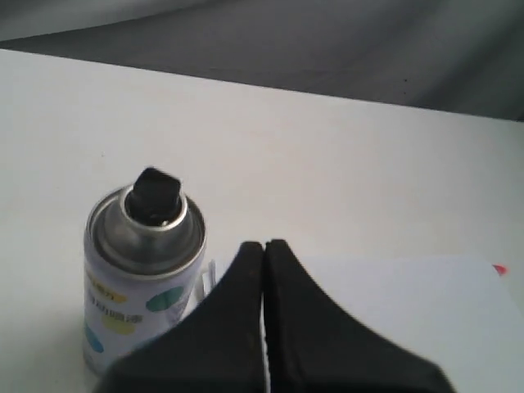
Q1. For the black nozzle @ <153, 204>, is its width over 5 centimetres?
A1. No

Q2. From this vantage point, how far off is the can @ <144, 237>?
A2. About 19 centimetres

